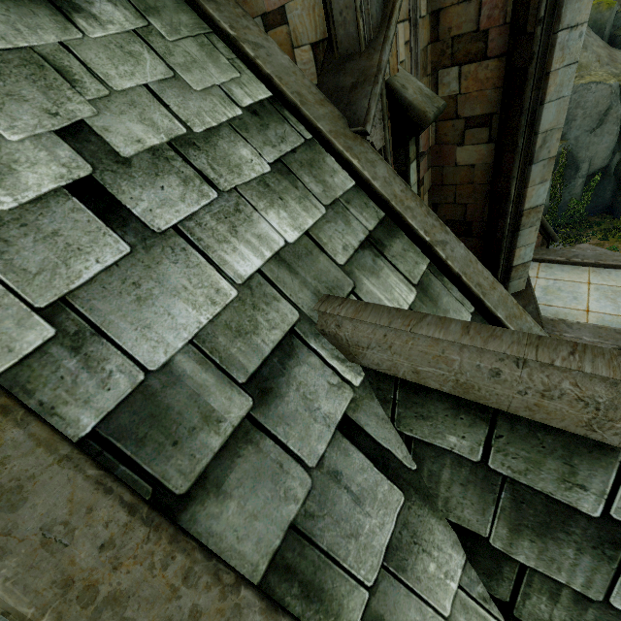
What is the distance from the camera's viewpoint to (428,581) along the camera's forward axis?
241 centimetres

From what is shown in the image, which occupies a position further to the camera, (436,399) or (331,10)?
(331,10)

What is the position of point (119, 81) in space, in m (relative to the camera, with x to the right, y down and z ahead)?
(-1.62, -1.95, 2.63)

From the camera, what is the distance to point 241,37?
3416 mm

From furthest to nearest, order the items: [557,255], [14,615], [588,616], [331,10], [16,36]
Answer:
1. [557,255]
2. [331,10]
3. [16,36]
4. [588,616]
5. [14,615]

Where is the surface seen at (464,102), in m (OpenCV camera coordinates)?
(3.03, -4.11, 6.12)

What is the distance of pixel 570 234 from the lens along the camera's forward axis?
67.3ft

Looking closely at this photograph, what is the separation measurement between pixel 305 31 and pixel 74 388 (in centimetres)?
511

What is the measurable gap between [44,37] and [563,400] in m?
4.52

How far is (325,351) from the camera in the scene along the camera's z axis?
268 cm

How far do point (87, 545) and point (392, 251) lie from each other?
3405 millimetres

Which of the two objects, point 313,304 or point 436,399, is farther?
point 313,304

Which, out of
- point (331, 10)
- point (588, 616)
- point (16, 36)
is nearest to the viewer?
point (588, 616)

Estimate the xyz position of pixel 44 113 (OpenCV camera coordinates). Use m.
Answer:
(-1.93, -1.43, 2.25)

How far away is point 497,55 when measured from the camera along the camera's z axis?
5.46 metres

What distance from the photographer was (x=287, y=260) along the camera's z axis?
2.83 meters

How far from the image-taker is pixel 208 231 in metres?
2.55

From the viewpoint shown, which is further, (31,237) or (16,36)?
(16,36)

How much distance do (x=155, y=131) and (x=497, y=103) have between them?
248 inches

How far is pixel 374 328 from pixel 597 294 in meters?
10.2

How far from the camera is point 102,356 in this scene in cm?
192

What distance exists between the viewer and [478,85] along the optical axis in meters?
5.85

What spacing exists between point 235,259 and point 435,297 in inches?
92.9
